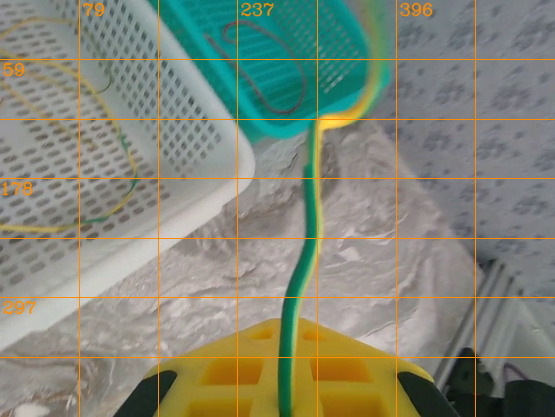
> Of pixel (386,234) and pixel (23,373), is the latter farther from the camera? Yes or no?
no
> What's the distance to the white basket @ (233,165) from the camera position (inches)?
12 in
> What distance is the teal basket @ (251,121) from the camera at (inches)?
13 in
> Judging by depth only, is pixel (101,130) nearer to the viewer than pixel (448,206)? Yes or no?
yes
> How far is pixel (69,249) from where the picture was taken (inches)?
12 in
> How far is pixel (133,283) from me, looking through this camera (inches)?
13 in
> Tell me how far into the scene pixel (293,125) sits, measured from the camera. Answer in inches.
13 in
